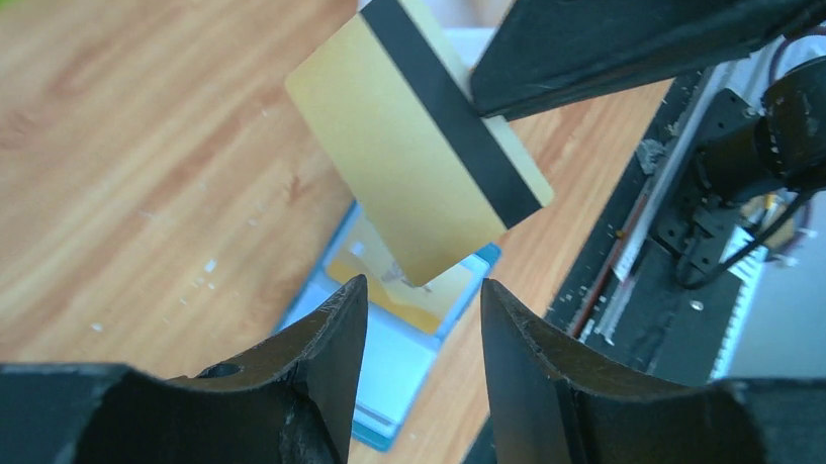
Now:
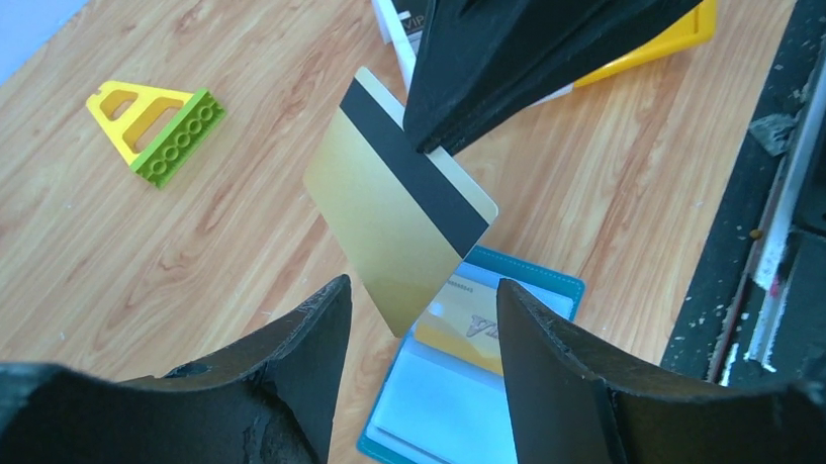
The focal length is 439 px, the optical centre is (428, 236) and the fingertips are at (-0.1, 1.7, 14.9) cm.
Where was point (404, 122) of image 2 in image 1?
[471, 81]
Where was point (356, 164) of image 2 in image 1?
[380, 94]
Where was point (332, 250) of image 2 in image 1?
[241, 159]
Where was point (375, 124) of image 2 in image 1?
[415, 59]
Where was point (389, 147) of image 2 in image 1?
[432, 92]
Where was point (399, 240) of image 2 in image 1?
[433, 194]
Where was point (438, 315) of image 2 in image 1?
[356, 255]
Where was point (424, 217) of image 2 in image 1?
[468, 179]
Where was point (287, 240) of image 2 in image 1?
[185, 134]
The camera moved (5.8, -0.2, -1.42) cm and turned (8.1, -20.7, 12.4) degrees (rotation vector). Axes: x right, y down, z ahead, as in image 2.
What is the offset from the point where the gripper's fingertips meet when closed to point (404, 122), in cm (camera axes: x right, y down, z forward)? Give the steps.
Same point in image 1: (471, 81)
Lens distortion: small
Corrected for the turn = (471, 81) rotated by (-8.1, 20.7, -12.4) degrees = (607, 114)
Parallax in x = 607 − 404 = 203 px
Pixels from centre = 607 − 428 = 179 px
Depth = (focal length × move right − pixels from centre × move ahead) ÷ parallax = (439 × 5.8 − 179 × (-1.42)) ÷ 203 = (2546.2 − (-254.18)) ÷ 203 = 2800.38 ÷ 203 = 13.8 cm
Right of the camera = (x − centre x) × depth ÷ focal length = (404 − 428) × 13.8 ÷ 439 = -0.8 cm
Down from the camera = (y − centre y) × depth ÷ focal length = (122 − 236) × 13.8 ÷ 439 = -3.6 cm
From the fingertips = (right, down, depth) − fingertips = (-0.8, -3.6, 13.8) − (-0.1, 1.7, 14.9) = (-0.7, -5.3, -1.1) cm
Between the fingers? no
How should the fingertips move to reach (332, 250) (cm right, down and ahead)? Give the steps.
Same point in image 1: (241, 159)
Lens distortion: small
Corrected for the turn = (241, 159) rotated by (-8.1, 20.7, -12.4) degrees = (405, 247)
Parallax in x = 405 − 332 = 73 px
Pixels from centre = 405 − 428 = -23 px
Depth = (focal length × move right − pixels from centre × move ahead) ÷ parallax = (439 × 5.8 − (-23) × (-1.42)) ÷ 73 = (2546.2 − 32.66) ÷ 73 = 2513.54 ÷ 73 = 34.4 cm
Right of the camera = (x − centre x) × depth ÷ focal length = (332 − 428) × 34.4 ÷ 439 = -7.5 cm
Down from the camera = (y − centre y) × depth ÷ focal length = (250 − 236) × 34.4 ÷ 439 = 1.1 cm
From the fingertips = (right, down, depth) − fingertips = (-7.5, 1.1, 34.4) − (-0.1, 1.7, 14.9) = (-7.4, -0.6, 19.5) cm
Between the fingers? no
